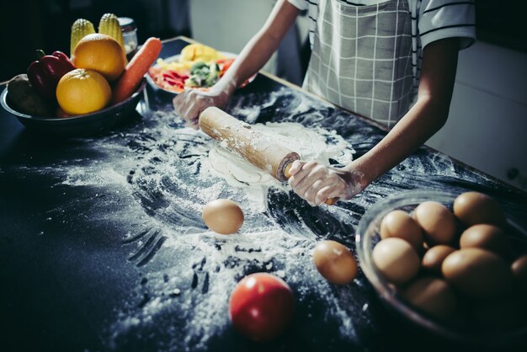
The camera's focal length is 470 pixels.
Estimate the actual length of the brown egg at (477, 273). [centimeters] Reply in plain English.
It's 6.8 cm long.

what is distance of the red tomato to the camera
[centimeters] Reply in plain English.
Depth: 46.8 cm.

Is it the white plate with vegetables or the carrot that's farther from the camera? Reply in plain English.
That's the white plate with vegetables.

Is the red tomato more than 3.5 cm in width? (Y/N)
Y.

Let's figure out how wide the carrot is. [centimeters] Reply in plain English.
I'd put it at 3.2 cm.

Tell me the width of the orange at (82, 92) in the real world. [centimeters] Reply in plain English.
About 8.1 cm.

